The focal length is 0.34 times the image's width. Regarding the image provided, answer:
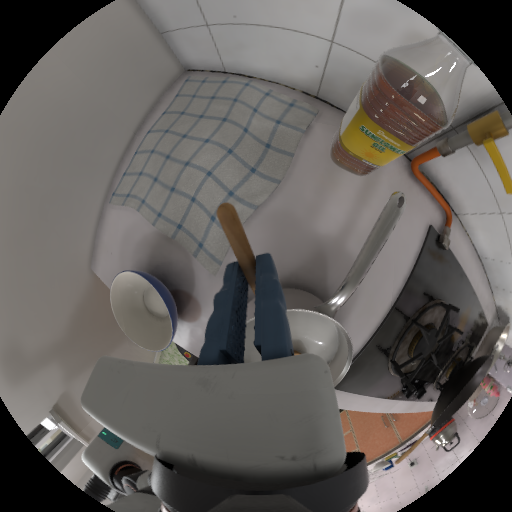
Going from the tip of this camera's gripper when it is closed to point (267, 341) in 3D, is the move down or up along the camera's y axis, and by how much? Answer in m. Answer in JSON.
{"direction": "down", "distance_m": 0.026}

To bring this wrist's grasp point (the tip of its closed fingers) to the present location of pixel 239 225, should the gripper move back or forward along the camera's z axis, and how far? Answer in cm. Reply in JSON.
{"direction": "back", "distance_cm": 2.8}

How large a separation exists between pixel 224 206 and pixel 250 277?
0.06 m

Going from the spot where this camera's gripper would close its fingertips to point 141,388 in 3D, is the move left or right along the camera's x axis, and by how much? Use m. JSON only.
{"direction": "left", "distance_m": 0.049}

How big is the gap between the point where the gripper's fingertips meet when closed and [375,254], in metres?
0.14

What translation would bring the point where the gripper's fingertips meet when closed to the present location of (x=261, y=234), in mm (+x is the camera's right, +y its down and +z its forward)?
(6, -41, 129)

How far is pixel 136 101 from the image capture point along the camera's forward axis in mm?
202

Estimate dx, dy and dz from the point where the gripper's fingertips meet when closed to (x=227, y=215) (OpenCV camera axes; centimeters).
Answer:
(-2.0, -3.3, -3.4)

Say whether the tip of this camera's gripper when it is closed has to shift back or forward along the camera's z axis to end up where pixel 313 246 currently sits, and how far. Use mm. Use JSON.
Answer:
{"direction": "forward", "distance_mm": 123}

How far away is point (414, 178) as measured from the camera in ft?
0.72

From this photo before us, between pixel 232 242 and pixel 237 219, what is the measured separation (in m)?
0.02

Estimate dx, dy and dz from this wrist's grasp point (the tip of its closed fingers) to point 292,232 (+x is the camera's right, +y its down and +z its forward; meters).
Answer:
(0.052, -0.044, 0.124)

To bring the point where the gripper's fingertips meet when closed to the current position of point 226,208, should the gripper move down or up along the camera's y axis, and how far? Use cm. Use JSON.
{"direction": "up", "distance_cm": 3.7}

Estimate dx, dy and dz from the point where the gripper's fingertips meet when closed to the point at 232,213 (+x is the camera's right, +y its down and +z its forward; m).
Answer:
(-0.017, -0.034, -0.033)

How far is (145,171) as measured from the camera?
27.0 centimetres

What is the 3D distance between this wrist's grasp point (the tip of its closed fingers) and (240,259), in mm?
21

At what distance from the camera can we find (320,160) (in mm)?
240

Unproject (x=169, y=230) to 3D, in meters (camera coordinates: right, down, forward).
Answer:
(-0.149, -0.044, 0.277)

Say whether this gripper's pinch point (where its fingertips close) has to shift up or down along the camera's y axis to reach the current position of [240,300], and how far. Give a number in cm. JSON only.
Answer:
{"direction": "down", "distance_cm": 1.9}
